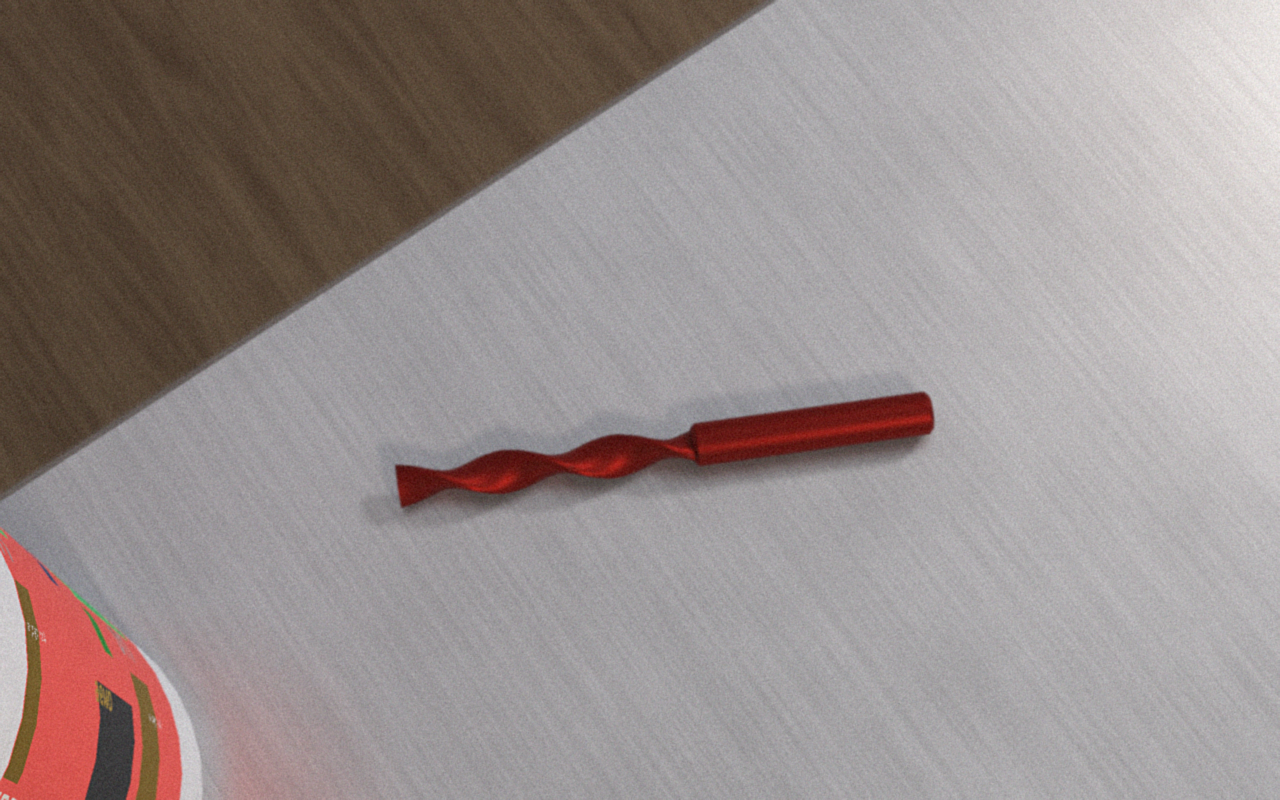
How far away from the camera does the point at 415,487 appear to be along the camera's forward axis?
339 millimetres

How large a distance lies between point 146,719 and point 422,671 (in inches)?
2.04

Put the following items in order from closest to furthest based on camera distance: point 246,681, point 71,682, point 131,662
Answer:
1. point 71,682
2. point 131,662
3. point 246,681

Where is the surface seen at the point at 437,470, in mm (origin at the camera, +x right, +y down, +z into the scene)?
(-32, 11, 338)

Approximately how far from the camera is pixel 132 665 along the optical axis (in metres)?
0.300

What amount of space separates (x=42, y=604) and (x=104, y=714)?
0.025 metres

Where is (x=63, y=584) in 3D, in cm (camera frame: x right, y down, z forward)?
(-7.7, 2.5, 28.2)

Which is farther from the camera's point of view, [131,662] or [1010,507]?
[1010,507]

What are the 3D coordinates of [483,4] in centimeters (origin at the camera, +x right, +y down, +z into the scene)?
(-8.5, -21.5, 115.0)

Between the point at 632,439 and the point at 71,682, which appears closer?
the point at 71,682

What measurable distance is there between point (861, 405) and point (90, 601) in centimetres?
12.8

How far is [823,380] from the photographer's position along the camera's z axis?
349 mm

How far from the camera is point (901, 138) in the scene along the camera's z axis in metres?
0.363

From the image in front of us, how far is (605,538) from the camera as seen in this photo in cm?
34.1

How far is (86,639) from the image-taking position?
0.892 ft

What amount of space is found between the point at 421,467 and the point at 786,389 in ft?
0.201

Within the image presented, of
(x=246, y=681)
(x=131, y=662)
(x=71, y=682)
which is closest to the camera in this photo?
(x=71, y=682)

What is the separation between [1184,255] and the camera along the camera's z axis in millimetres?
355

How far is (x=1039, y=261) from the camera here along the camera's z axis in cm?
35.5

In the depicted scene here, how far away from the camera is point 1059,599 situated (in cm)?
33.7

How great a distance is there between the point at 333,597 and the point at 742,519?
67mm
